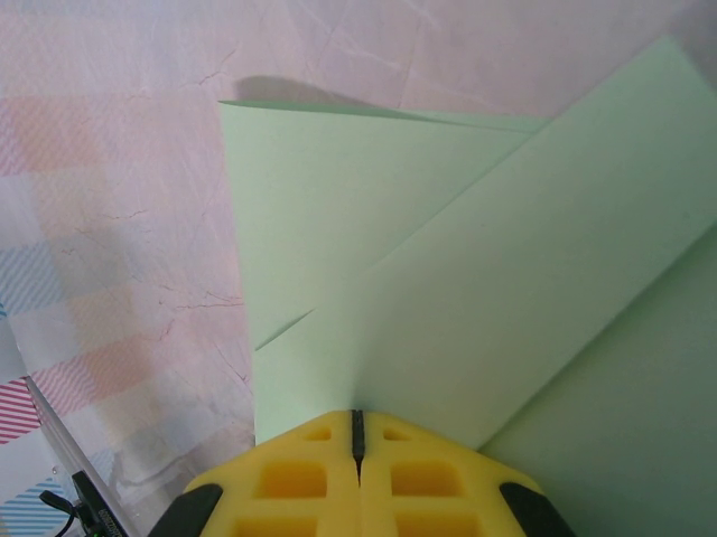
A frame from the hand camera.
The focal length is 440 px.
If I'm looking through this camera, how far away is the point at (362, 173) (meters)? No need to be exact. Its depth is about 0.07 meters.
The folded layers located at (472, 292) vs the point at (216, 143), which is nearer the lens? The folded layers located at (472, 292) is in front.
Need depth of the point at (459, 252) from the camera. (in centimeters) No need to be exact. Roughly 7 centimeters.
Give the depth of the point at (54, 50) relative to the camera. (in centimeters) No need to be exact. About 15 centimeters from the camera.
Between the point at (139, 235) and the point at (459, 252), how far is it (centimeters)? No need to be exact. Straight line: 12 centimeters.
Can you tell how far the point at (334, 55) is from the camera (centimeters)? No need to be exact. The point at (334, 55) sits about 7 centimeters away.
